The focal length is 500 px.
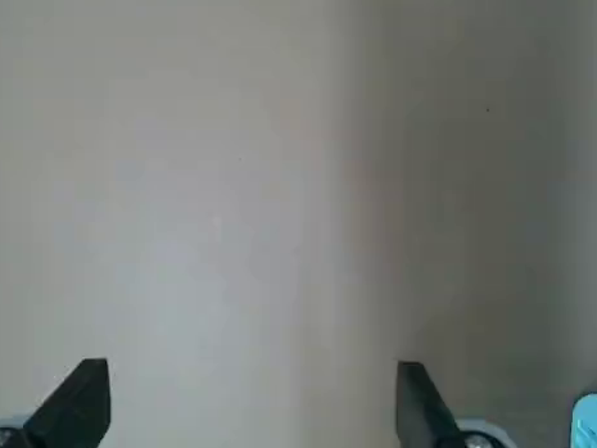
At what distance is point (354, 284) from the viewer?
2.002 feet

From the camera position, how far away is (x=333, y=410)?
0.629 m

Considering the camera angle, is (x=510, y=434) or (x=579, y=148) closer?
(x=579, y=148)

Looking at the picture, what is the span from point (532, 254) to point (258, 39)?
0.416 meters

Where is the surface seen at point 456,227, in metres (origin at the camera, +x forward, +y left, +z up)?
(0.604, -0.189, -0.004)

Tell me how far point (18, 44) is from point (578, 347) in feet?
2.522

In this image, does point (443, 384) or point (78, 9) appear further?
point (443, 384)

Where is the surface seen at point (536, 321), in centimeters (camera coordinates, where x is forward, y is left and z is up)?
(61.9, -29.0, -11.9)

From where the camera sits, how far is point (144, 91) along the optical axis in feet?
1.895

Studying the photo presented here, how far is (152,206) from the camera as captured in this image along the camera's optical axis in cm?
59.4

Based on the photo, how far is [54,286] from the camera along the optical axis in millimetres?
604

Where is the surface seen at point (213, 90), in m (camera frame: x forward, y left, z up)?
(0.579, 0.100, 0.157)

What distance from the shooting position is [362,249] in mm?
605

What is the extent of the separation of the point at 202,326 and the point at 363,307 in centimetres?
20.0

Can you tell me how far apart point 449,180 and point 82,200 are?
44.1 cm

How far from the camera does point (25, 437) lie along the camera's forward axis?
0.101 metres

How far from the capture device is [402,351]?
622 millimetres

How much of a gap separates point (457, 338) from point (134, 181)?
0.437 metres

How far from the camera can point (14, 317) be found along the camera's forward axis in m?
0.608

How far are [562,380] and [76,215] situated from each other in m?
0.631
